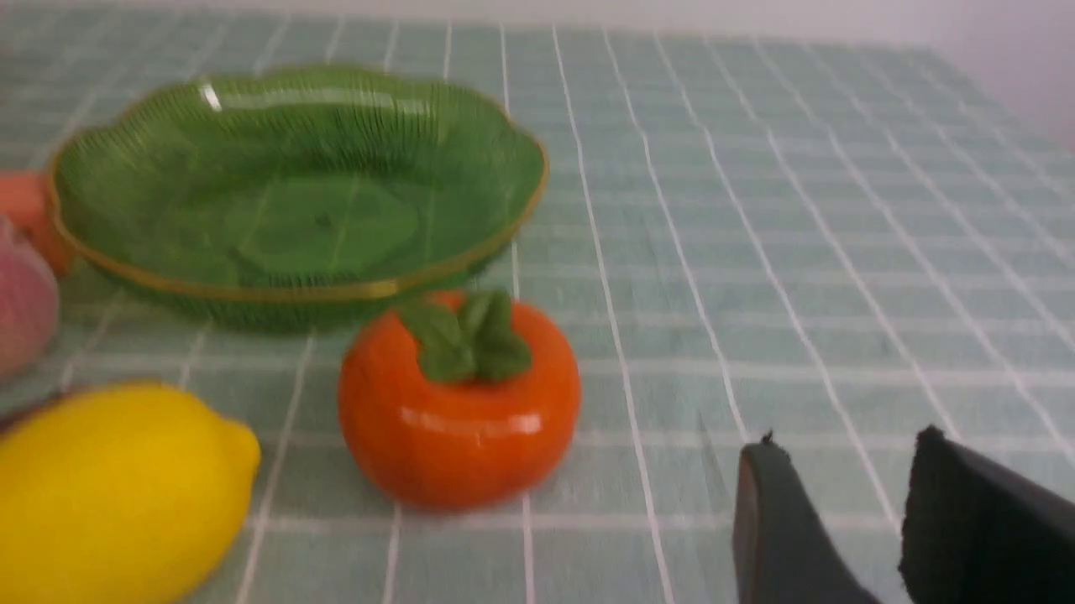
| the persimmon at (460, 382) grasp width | 0.085 m. |
